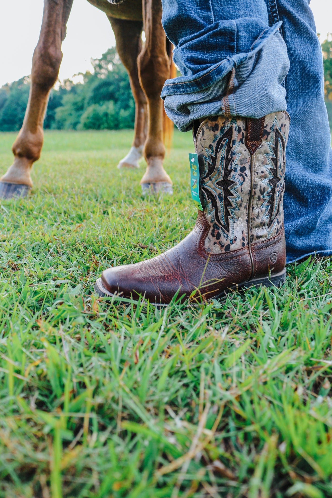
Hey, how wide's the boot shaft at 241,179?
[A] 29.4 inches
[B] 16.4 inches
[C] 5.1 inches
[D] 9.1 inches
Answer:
[C] 5.1 inches
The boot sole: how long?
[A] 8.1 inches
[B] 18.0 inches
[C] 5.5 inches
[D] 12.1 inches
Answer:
[D] 12.1 inches
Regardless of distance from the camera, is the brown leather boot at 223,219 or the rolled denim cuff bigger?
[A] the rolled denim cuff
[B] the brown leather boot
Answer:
[B] the brown leather boot
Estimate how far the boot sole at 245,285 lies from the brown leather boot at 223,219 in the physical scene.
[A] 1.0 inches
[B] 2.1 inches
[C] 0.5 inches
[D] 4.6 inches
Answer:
[D] 4.6 inches
